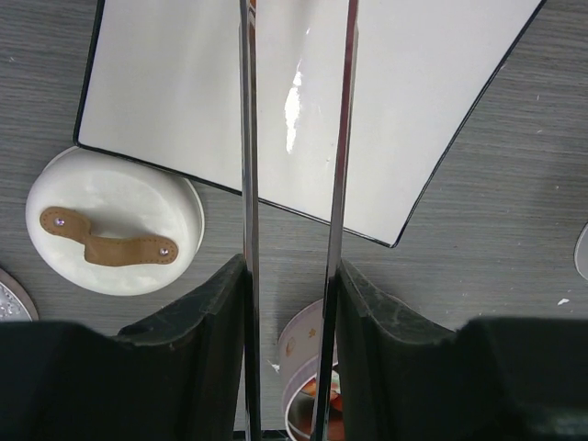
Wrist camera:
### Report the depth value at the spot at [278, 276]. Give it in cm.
28.9

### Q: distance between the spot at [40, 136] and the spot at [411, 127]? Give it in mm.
228

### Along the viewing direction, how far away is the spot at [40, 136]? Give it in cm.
21.8

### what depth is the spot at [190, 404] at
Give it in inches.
2.7

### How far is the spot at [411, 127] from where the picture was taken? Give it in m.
0.225

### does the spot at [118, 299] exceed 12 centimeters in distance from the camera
Yes.

